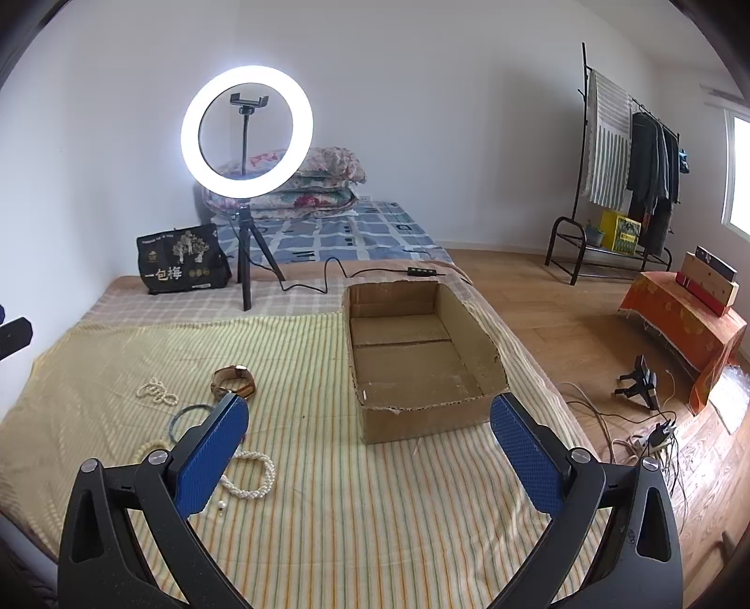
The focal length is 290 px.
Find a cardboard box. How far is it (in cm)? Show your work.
Pixel: (428, 371)
Opposite edges: (350, 367), (492, 341)
Size in the image = √((492 − 350)² + (367 − 341)²) = 144 px
Real size ≈ 19.1 cm
Depth = focal length × real size ÷ size in the image = 290 × 19.1 ÷ 144 = 38.5 cm
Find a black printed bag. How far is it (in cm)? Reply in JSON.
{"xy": [186, 258], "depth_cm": 55.6}
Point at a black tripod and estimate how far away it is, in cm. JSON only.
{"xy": [248, 106], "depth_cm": 37.4}
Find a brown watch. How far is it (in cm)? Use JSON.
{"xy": [228, 373], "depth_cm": 35.3}
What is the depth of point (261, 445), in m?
0.274
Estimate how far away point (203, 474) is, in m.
0.064
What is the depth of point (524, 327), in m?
1.073
